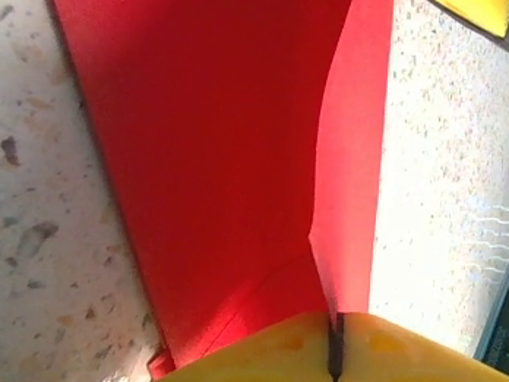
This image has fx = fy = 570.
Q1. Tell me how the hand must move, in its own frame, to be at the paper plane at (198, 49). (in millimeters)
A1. left 21 / up 45 / forward 15

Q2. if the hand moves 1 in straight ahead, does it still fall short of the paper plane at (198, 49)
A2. No.

